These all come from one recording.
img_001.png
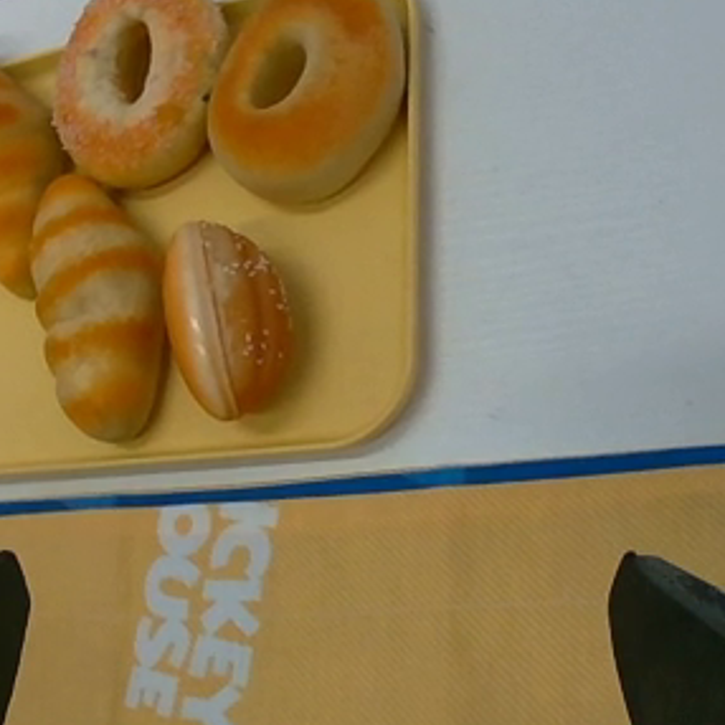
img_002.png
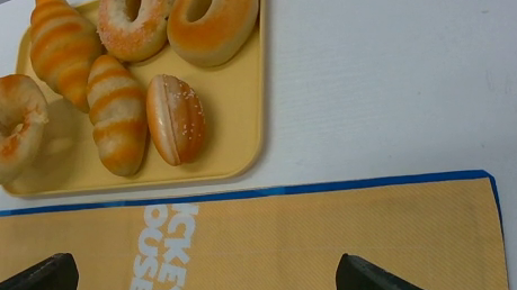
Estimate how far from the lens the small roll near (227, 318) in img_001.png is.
The small roll near (227, 318) in img_001.png is at a depth of 37.4 centimetres.
